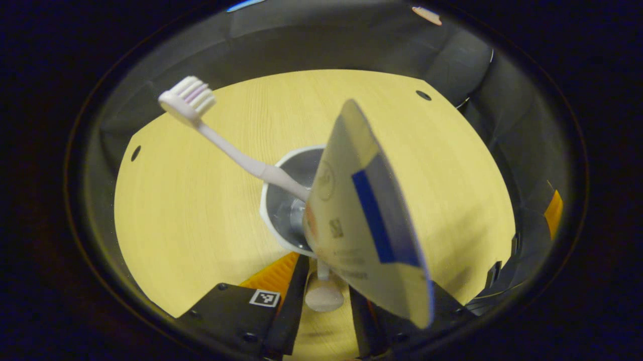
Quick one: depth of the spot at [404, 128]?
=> about 27.6cm
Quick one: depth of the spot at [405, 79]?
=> about 38.3cm
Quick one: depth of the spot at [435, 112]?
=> about 31.8cm
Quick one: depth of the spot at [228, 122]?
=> about 26.5cm
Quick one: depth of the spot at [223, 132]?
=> about 25.4cm
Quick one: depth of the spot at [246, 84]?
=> about 31.9cm
